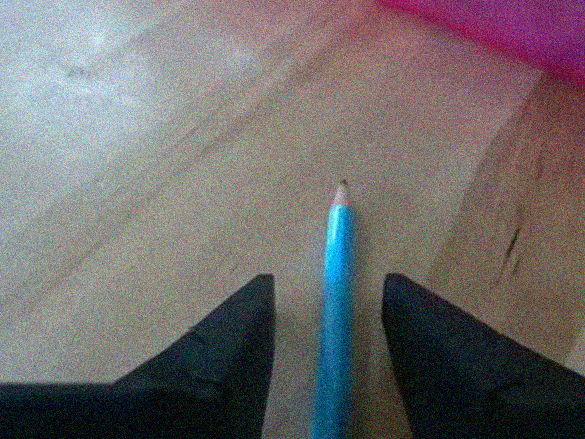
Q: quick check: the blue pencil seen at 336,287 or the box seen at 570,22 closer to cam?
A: blue pencil
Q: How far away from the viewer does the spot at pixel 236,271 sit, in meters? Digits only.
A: 0.110
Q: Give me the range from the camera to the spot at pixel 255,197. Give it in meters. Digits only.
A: 0.121
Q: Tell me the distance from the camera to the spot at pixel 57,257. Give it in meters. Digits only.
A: 0.113
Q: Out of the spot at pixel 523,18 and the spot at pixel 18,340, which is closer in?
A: spot at pixel 18,340
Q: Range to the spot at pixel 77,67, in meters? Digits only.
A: 0.152
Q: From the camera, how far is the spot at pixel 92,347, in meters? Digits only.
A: 0.101
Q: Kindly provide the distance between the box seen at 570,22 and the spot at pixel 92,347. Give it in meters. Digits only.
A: 0.166
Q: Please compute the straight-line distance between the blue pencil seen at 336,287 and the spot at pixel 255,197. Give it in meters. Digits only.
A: 0.034
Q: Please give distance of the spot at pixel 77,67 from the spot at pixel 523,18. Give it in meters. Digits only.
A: 0.150
